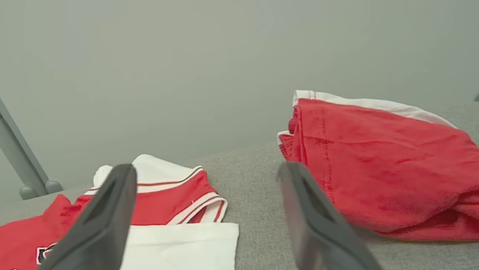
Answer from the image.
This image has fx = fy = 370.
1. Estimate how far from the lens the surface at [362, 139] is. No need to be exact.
28 cm from the camera.
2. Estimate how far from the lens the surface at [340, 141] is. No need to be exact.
28 cm from the camera.
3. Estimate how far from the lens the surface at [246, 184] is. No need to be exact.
36 cm from the camera.
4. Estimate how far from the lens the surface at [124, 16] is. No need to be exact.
63 cm from the camera.
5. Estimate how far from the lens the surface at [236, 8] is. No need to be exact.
61 cm from the camera.
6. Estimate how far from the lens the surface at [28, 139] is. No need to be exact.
75 cm from the camera.
